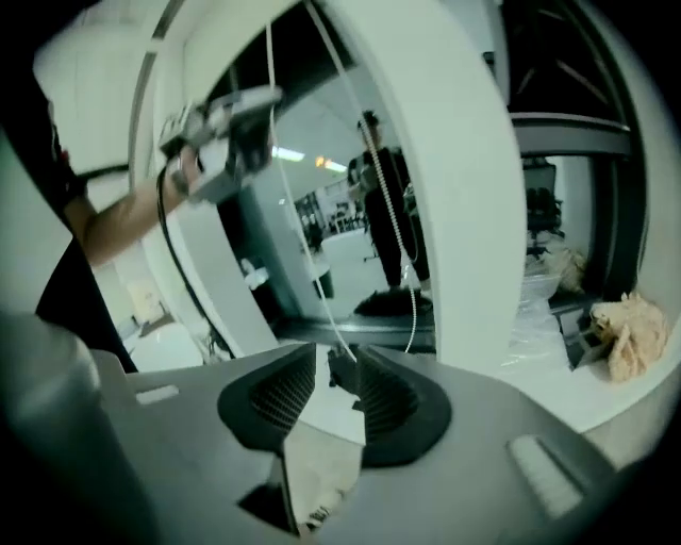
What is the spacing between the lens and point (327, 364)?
598mm

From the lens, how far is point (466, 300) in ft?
0.462

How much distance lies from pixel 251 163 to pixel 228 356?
114.0 centimetres

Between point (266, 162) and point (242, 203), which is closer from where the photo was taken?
point (266, 162)

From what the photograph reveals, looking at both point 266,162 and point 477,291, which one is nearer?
point 477,291

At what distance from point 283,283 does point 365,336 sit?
2.004 feet

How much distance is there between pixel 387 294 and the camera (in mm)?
756

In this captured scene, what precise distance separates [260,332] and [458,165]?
0.919 metres

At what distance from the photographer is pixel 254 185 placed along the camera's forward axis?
0.811 meters

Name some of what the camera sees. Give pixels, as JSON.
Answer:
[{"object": "chain", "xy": [320, 284]}]

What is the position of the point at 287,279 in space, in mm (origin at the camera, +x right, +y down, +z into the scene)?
(-315, 78, 962)

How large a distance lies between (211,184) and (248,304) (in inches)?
26.79

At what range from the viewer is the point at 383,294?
764 millimetres

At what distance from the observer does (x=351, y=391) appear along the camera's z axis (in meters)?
0.430

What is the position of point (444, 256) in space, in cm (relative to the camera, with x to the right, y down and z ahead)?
(10.1, -1.0, 13.7)

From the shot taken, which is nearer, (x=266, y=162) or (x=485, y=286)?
(x=485, y=286)

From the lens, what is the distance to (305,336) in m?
0.804

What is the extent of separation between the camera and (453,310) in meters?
0.151
